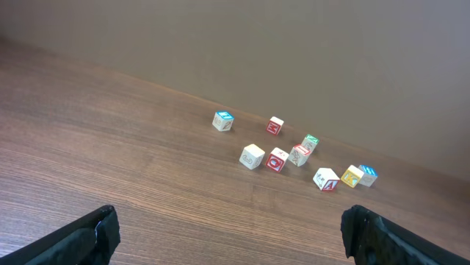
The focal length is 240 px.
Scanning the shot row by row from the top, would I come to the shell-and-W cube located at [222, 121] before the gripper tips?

Yes.

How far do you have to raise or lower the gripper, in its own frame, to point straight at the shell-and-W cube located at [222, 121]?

Down 12.5 cm.

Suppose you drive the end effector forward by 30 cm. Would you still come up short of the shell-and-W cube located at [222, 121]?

Yes.

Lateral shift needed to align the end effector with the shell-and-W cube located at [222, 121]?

Left 2.7 cm.

